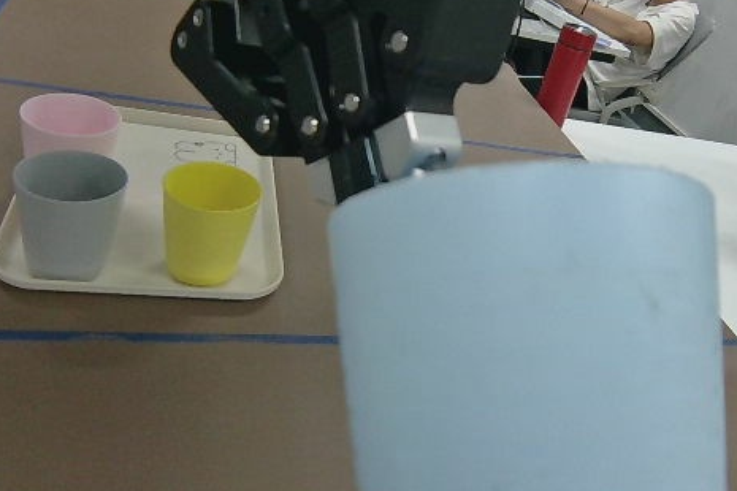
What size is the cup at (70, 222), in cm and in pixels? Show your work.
True size ~ 9.9 cm
Edges: (70, 151), (70, 279)
Size in the image = 279 - 151 = 128 px
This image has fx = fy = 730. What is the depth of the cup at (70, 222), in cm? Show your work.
Depth = focal length * true size / size in the image = 730 * 9.9 / 128 = 56.5 cm
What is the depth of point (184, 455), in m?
0.467
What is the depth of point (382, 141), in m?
0.168
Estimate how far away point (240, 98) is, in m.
0.210
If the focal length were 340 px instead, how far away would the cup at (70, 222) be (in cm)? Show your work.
Depth = focal length * true size / size in the image = 340 * 9.9 / 128 = 26.3 cm
